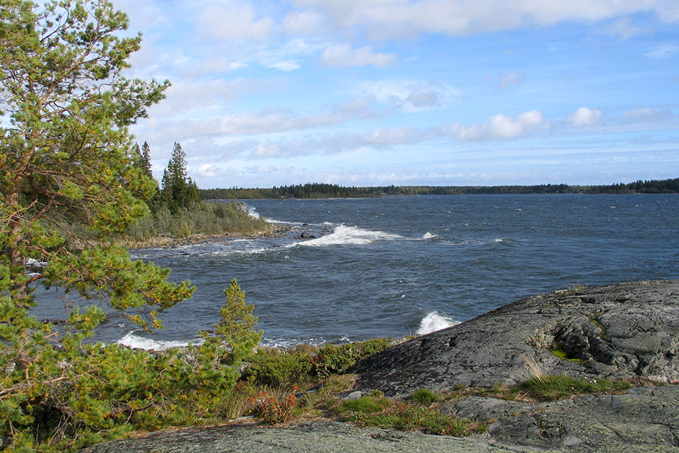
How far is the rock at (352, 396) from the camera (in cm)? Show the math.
Endpoints: (342, 399), (362, 393)
Physical size ≈ 31.0 cm
Apparent size = √((362 - 342)² + (399 - 393)²) = 21 px
Focal length ≈ 490 px
Distance = focal length · physical size / apparent size = 490 · 31.0 / 21 = 723.3 cm
